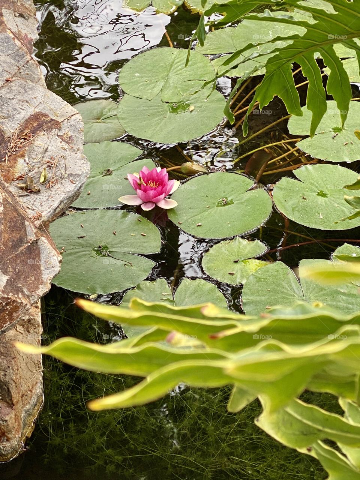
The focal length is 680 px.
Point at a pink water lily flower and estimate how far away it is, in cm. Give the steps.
Pixel: (151, 189)
Endpoints: (119, 198), (178, 186)
Size in pixels = sqrt((178 - 119)^2 + (198 - 186)^2) = 60 px
Physical size: about 11.0 cm
Depth = focal length * physical size / size in pixels = 680 * 11.0 / 60 = 124.7 cm
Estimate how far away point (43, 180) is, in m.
1.063
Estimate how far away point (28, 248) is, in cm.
96.4
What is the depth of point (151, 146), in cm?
137.9
